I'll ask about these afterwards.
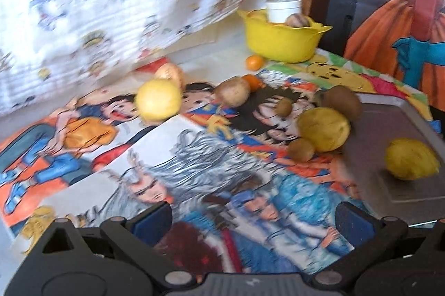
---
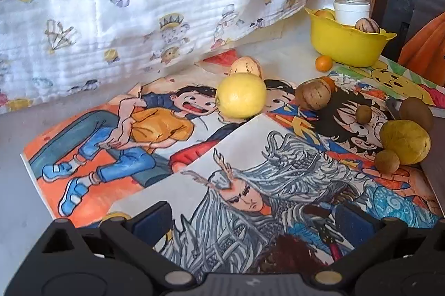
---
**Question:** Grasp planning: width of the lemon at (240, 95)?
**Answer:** 5.9 cm

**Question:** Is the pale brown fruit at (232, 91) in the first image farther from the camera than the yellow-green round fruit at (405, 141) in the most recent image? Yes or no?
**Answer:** Yes

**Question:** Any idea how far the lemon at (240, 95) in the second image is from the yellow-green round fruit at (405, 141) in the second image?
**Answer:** 19.3 cm

